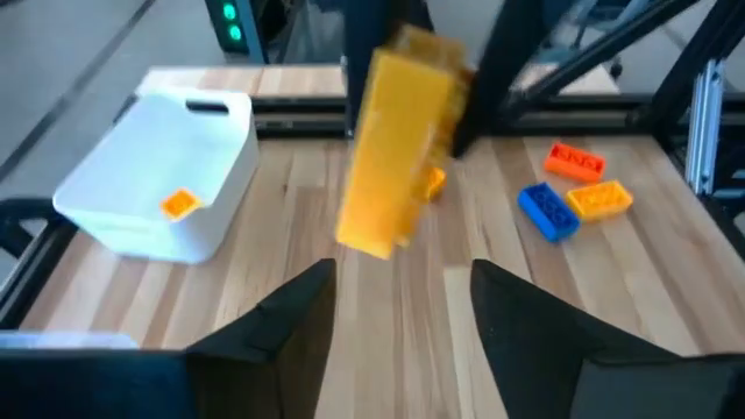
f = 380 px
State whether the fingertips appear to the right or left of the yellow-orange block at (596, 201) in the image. left
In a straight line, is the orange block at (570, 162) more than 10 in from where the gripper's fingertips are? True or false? true
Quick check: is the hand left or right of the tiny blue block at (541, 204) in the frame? left
